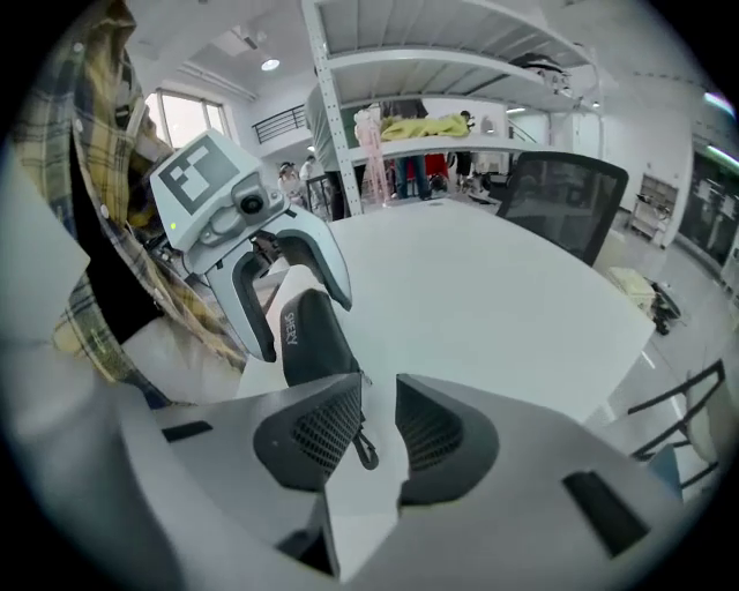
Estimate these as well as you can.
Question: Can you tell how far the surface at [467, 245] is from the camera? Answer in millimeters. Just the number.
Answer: 341

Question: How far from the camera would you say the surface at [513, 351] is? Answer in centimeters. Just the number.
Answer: 15.5

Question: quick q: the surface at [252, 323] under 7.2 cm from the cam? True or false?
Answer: false

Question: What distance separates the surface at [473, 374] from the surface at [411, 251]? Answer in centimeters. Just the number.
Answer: 27.6

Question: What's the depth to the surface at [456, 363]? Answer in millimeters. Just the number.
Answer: 166

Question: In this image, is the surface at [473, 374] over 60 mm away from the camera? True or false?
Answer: true

